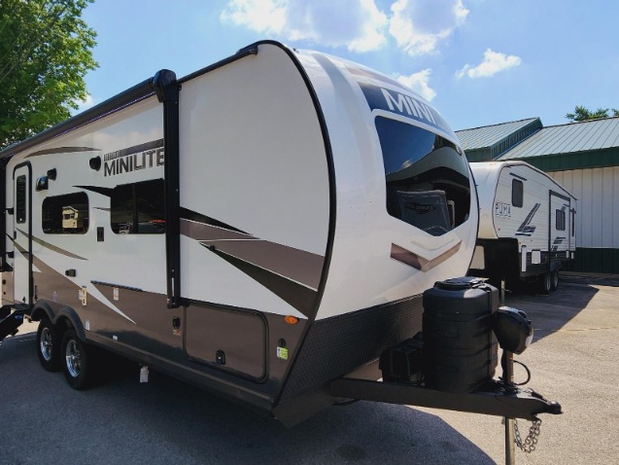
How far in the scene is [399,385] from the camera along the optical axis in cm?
273

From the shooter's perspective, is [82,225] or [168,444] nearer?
[168,444]

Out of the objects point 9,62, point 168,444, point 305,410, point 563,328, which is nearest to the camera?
point 305,410

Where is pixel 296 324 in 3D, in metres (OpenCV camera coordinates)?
(-0.08, 0.51, 2.51)

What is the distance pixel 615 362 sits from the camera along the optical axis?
19.0ft

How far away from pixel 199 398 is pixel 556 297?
9.50 meters

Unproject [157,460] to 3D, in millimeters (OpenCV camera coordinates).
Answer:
(-1090, 1633, 3115)

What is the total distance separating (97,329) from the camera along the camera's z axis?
4043 mm

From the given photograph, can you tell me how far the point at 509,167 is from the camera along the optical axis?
29.6 feet

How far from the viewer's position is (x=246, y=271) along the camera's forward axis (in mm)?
2748

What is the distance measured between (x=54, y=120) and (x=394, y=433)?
86.1 feet

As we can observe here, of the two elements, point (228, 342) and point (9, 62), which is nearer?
point (228, 342)

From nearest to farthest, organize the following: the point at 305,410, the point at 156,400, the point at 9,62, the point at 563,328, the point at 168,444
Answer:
the point at 305,410 < the point at 168,444 < the point at 156,400 < the point at 563,328 < the point at 9,62

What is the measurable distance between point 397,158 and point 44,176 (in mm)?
4087

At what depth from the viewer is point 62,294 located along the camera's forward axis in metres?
4.58

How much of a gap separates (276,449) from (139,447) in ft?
3.43

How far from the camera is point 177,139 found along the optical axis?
125 inches

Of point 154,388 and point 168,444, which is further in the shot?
point 154,388

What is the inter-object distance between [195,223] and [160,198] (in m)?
0.42

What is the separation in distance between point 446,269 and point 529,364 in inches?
111

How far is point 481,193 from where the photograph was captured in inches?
331

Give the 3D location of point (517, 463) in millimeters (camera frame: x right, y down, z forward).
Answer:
(1437, 1613, 3276)

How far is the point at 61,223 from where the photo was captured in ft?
15.0
